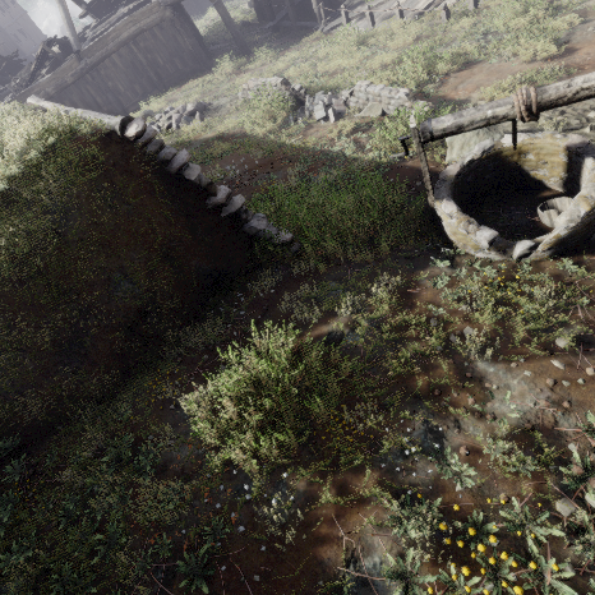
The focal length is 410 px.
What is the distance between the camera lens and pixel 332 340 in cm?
535

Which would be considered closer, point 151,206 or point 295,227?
point 151,206

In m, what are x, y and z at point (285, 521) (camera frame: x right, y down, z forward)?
(-0.14, 2.11, 3.92)

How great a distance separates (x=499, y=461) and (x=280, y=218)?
15.9ft

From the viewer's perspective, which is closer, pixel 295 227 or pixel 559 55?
pixel 295 227

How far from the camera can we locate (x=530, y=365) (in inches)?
178

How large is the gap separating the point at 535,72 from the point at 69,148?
9563 millimetres

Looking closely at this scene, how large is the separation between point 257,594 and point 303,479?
1032 mm

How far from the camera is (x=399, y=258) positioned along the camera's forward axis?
6.17m

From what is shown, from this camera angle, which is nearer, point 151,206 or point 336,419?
point 336,419

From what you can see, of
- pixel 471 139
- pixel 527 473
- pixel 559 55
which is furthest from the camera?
pixel 559 55

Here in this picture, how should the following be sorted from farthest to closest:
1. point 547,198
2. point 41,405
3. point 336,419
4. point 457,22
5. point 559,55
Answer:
point 457,22 → point 559,55 → point 547,198 → point 41,405 → point 336,419

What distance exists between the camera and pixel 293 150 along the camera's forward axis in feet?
33.2

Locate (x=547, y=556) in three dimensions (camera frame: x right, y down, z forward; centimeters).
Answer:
(188, 197, 340)

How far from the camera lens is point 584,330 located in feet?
15.2

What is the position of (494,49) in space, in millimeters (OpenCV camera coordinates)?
(4797, -6144, 10497)

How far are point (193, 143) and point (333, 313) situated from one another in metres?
8.95

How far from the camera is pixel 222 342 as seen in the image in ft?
18.9

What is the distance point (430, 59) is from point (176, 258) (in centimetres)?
911

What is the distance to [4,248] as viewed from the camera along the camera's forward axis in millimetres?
5050

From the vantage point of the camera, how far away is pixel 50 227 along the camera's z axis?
201 inches

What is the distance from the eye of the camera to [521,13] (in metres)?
11.8

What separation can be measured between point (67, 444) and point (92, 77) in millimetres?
19976
